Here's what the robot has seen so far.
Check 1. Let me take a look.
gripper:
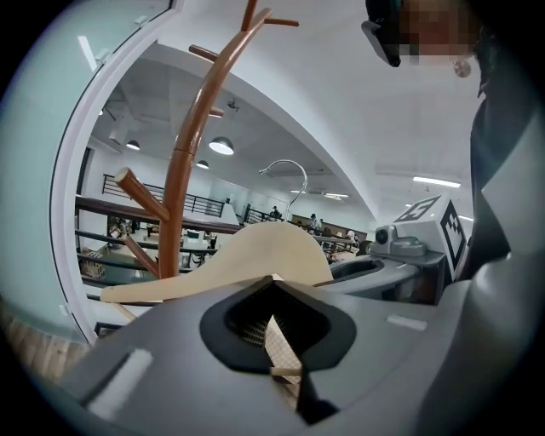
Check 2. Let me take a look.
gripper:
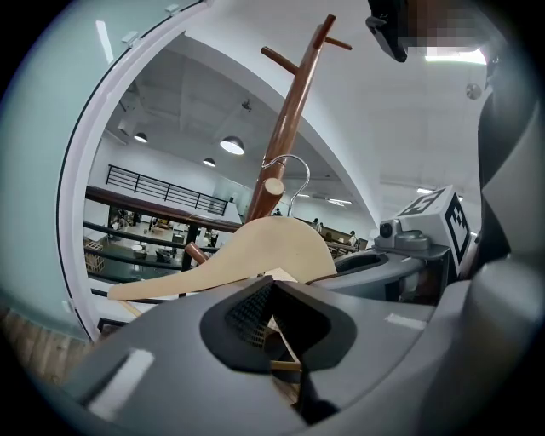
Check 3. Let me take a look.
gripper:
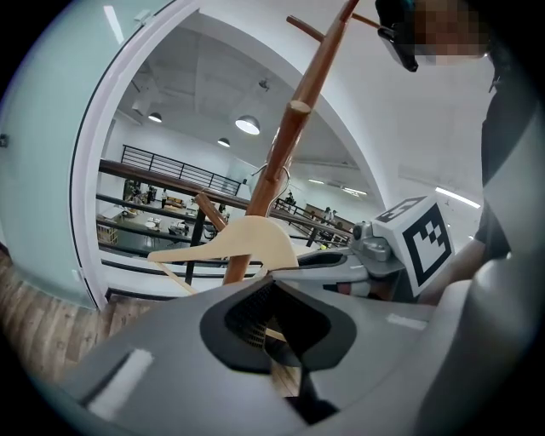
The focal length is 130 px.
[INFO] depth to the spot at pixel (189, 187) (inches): 29.4
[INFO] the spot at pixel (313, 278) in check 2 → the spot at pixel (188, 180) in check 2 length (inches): 278.2
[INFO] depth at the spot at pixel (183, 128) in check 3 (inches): 172.8
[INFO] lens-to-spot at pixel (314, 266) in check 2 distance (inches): 4.2
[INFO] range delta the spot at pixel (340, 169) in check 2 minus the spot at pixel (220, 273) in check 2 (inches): 70.6
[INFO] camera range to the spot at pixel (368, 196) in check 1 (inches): 141.6
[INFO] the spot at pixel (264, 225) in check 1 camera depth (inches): 4.7
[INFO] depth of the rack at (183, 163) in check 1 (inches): 5.8
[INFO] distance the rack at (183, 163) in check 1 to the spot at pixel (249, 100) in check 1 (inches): 52.9
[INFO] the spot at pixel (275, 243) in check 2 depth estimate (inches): 4.3
